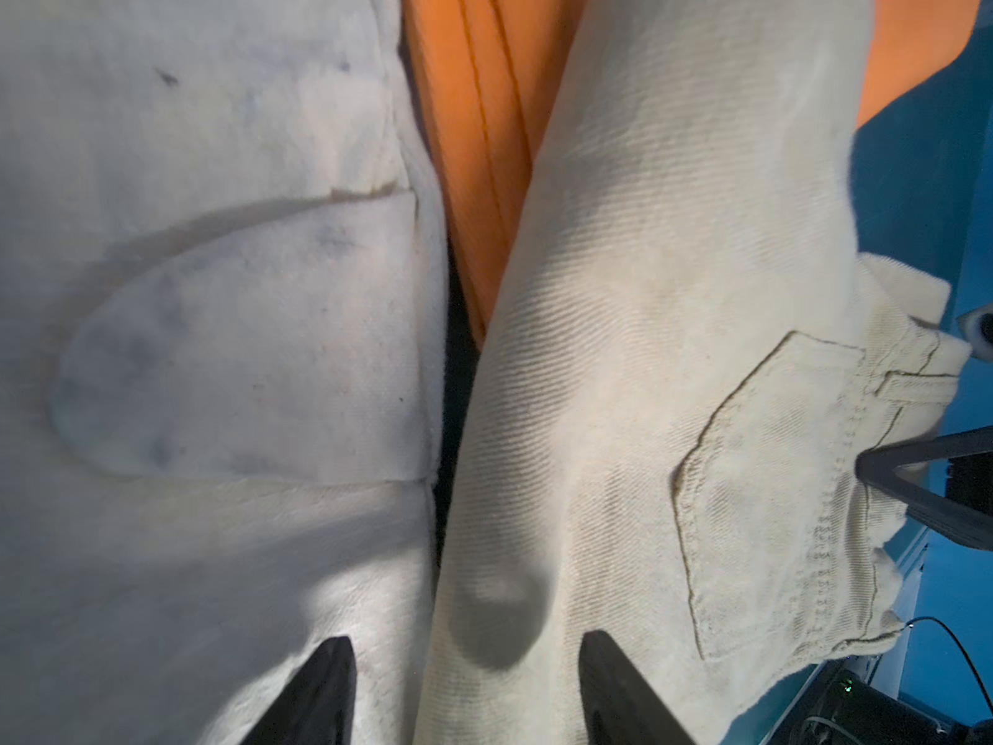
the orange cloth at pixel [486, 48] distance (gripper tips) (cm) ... 12.1
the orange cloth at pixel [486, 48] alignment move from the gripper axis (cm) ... right: 0.3 / up: 10.8
